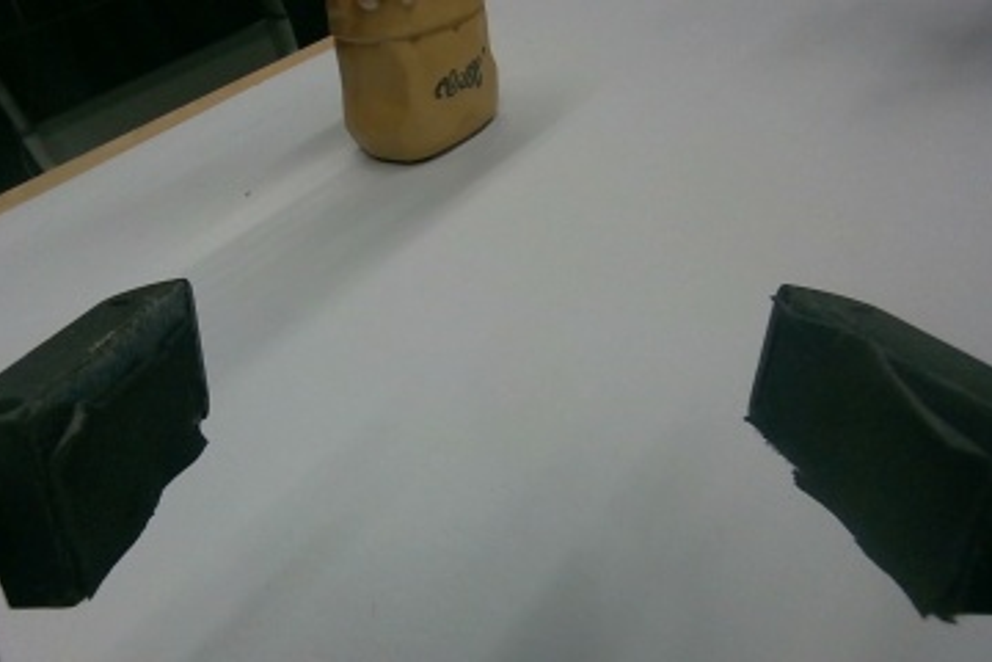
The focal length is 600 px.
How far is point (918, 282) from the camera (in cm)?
18.6
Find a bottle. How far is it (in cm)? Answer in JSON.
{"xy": [417, 64], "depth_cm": 27.4}
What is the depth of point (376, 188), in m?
0.29
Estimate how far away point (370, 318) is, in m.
0.22
